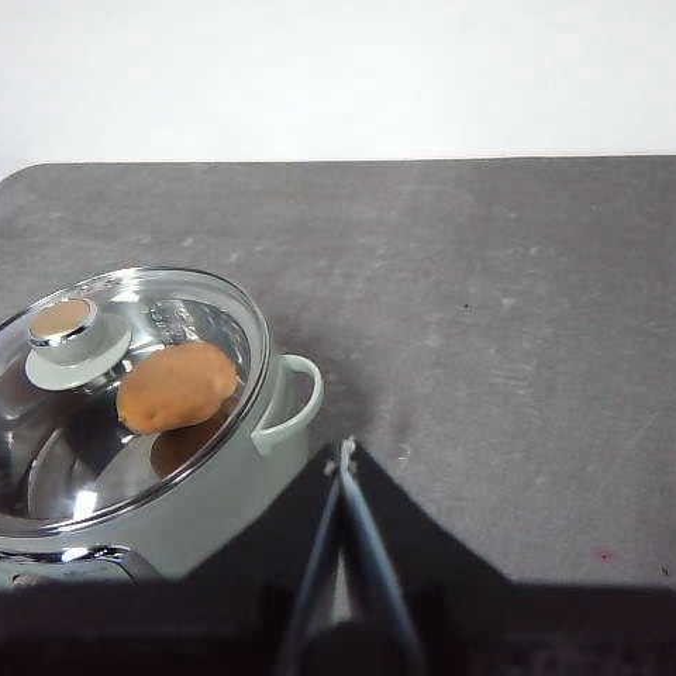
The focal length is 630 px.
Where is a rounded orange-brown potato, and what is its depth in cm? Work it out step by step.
Position in the image: (179, 386)
Edge pixels: (117, 399), (236, 374)
Span in pixels = √((236 − 117)² + (399 − 374)²) = 122 px
True span ≈ 8.8 cm
Distance from the camera = focal length × true span ÷ span in pixels = 630 × 8.8 ÷ 122 = 45.4 cm
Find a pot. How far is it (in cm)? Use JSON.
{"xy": [57, 493], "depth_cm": 49.5}
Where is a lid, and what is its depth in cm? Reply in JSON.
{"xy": [28, 454], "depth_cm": 48.8}
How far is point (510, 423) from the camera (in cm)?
50.9
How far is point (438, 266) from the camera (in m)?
0.667
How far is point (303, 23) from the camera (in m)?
0.754
